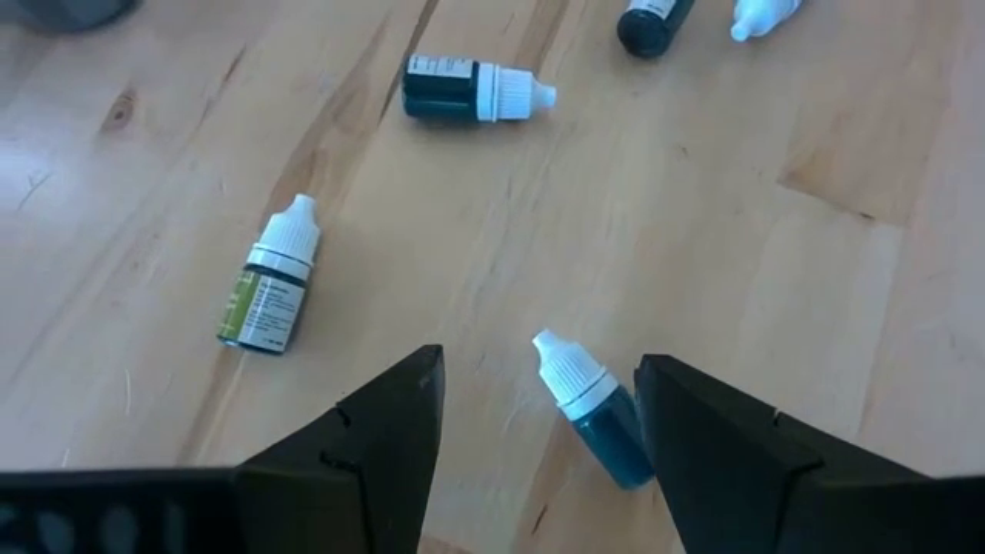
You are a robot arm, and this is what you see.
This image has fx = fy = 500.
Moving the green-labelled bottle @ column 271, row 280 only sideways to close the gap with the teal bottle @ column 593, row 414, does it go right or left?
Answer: Right
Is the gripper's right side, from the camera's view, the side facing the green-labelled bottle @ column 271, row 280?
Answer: No
